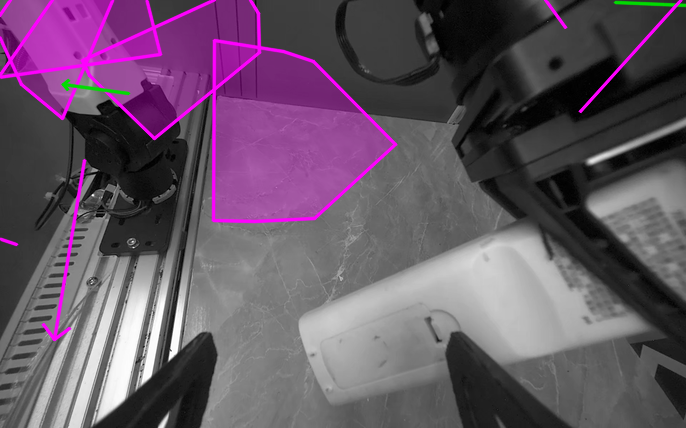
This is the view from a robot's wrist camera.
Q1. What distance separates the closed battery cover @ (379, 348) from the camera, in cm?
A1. 11.4 centimetres

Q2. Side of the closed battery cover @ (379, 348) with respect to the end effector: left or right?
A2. right

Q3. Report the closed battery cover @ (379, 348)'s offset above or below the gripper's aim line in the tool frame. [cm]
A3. down by 2.0 centimetres

